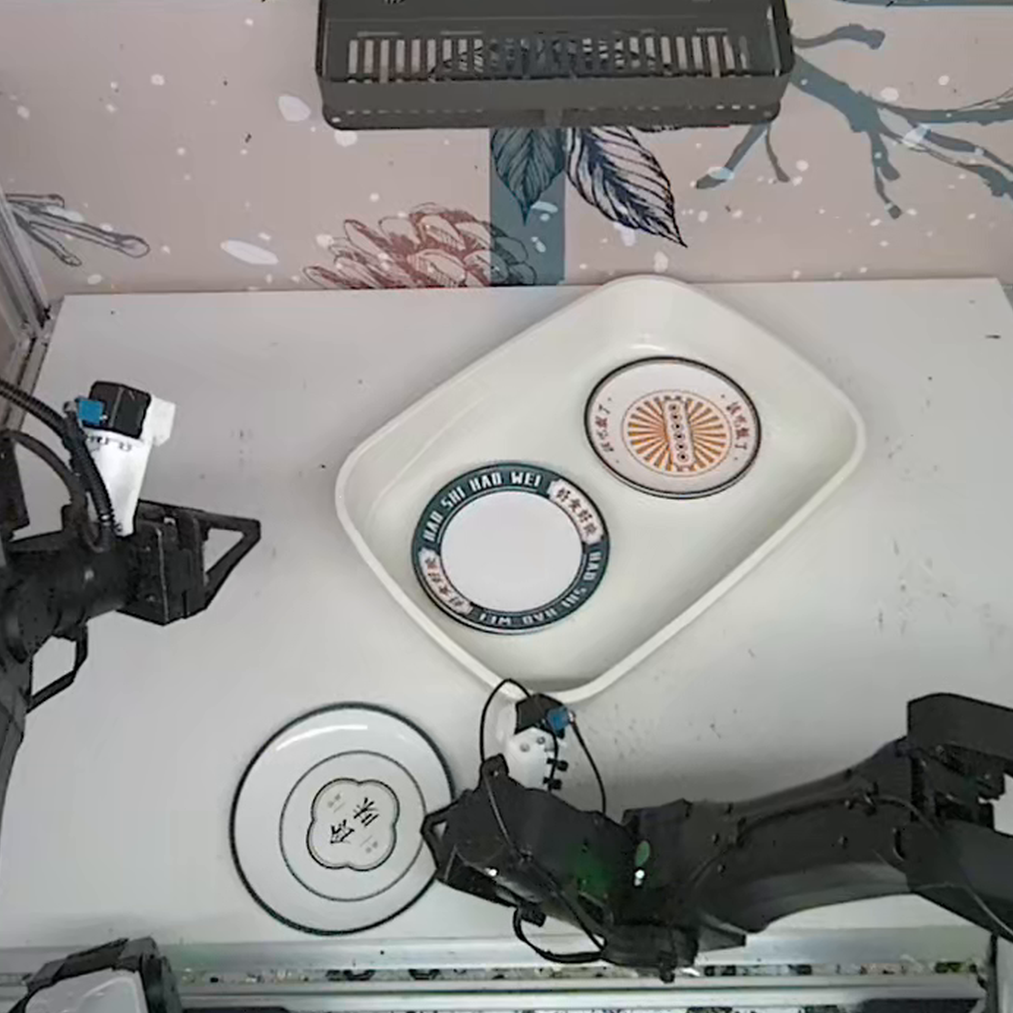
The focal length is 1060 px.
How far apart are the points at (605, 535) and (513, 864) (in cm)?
39.1
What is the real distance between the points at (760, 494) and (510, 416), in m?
0.260
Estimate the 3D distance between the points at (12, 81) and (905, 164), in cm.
93.1
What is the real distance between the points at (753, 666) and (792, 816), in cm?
39.4
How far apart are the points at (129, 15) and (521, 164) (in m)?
0.418
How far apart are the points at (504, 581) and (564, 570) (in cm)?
5.7
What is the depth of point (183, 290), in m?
1.271
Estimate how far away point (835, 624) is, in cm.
96.9
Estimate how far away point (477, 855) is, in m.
0.651
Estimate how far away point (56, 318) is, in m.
1.251
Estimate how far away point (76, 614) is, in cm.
63.5
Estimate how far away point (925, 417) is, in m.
1.132
